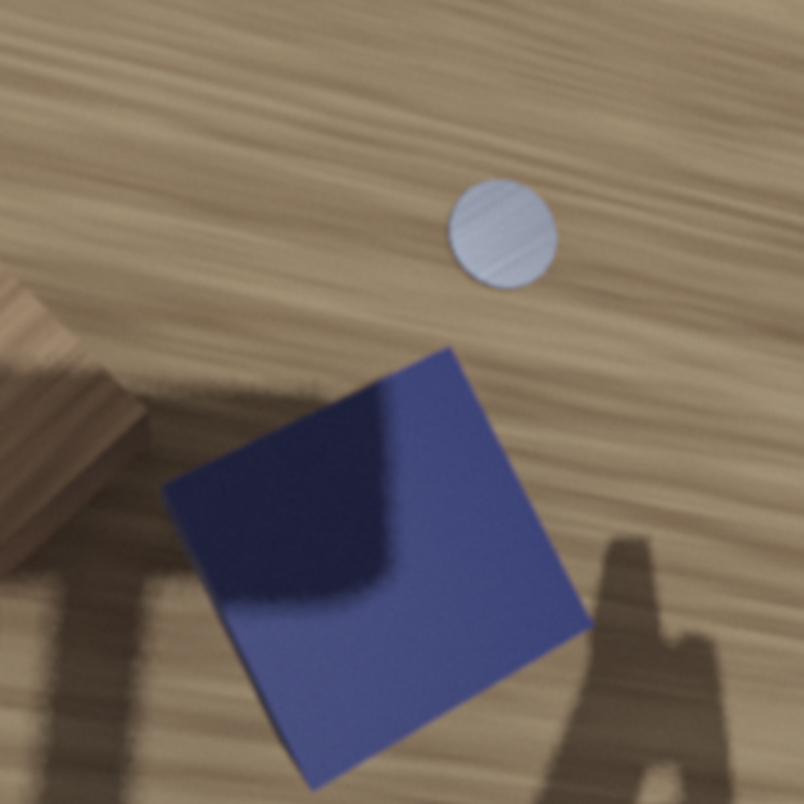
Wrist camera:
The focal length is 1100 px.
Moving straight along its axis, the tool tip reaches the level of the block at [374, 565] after 1.2 inches.
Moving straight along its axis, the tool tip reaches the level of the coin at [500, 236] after 4.2 inches.
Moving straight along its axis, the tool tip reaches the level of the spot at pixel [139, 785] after 1.5 inches.
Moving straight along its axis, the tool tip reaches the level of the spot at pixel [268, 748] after 1.8 inches.
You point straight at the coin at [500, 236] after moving 0.6 inches to the right and 0.3 inches up.
